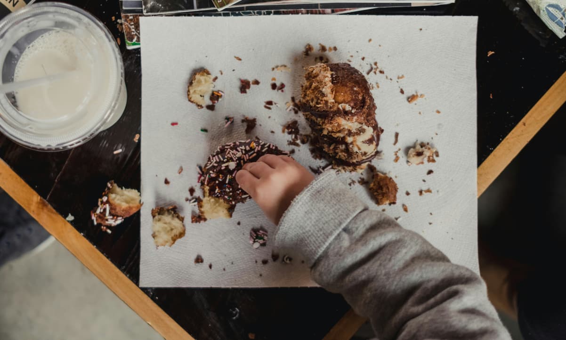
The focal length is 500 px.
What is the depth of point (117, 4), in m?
0.425
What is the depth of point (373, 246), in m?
0.366
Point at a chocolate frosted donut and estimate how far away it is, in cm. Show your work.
Pixel: (341, 115)
Edges: (323, 64), (360, 170)
Apparent size = sqrt((360 - 323)^2 + (170 - 64)^2) = 112 px
Physical size ≈ 8.9 cm
Distance from the camera = focal length * physical size / apparent size = 500 * 8.9 / 112 = 39.7 cm
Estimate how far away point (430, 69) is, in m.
0.435
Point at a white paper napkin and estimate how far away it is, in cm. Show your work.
Pixel: (280, 44)
Edges: (142, 153), (475, 103)
Apparent size = sqrt((475 - 142)^2 + (153 - 103)^2) = 337 px
Physical size ≈ 29.0 cm
Distance from the camera = focal length * physical size / apparent size = 500 * 29.0 / 337 = 43.0 cm
